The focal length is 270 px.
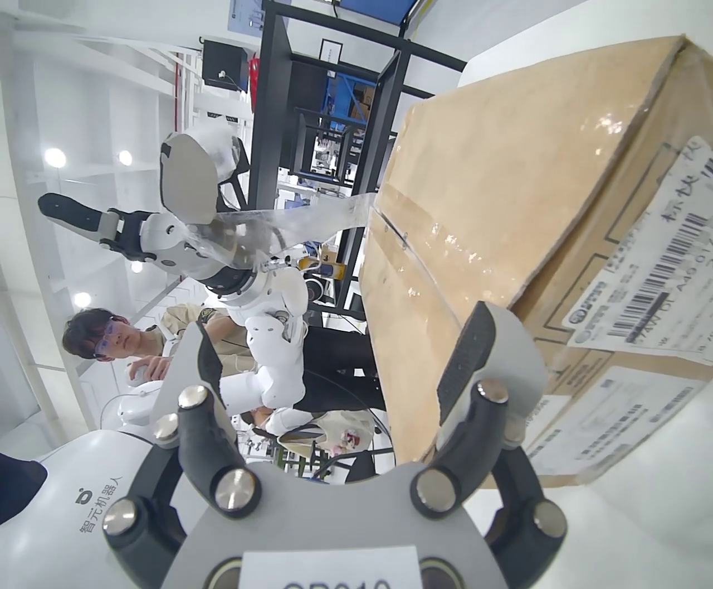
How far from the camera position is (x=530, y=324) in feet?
0.354

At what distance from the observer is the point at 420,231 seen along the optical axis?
19.7 cm

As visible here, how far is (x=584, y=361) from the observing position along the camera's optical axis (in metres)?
0.122

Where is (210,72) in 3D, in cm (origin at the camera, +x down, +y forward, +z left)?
(-265.1, 298.7, 161.6)

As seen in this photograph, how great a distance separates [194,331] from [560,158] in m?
0.156

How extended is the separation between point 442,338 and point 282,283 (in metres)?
0.253

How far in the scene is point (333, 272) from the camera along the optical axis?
0.975 meters

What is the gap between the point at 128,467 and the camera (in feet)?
1.273

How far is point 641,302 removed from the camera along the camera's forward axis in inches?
4.11

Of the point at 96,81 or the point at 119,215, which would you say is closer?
the point at 119,215

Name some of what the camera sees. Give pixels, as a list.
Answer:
- clear tape strip (312,220)

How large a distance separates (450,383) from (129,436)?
568mm

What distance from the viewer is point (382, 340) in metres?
0.249

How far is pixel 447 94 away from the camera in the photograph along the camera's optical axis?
0.206 m

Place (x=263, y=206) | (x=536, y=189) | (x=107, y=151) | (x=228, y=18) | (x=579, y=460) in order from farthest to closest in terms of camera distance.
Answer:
(x=107, y=151) > (x=228, y=18) > (x=263, y=206) > (x=579, y=460) > (x=536, y=189)

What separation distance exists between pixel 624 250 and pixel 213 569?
0.149 m

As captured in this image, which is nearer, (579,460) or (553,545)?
(553,545)

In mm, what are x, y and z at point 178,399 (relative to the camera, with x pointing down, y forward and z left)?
(31, 81, 51)
